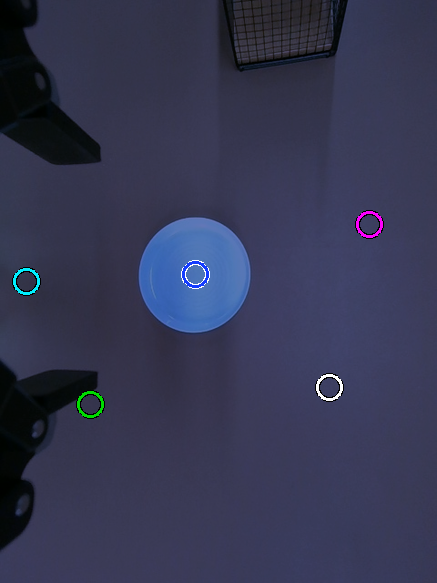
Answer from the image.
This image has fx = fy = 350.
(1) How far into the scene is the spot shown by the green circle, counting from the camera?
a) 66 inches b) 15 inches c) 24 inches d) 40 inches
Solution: c
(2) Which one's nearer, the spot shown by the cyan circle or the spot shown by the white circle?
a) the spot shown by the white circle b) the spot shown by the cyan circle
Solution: a
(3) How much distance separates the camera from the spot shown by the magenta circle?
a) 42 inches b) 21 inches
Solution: b
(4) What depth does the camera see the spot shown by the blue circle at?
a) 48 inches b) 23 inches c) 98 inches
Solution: b
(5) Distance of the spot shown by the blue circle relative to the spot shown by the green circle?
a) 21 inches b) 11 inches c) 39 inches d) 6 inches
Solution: b
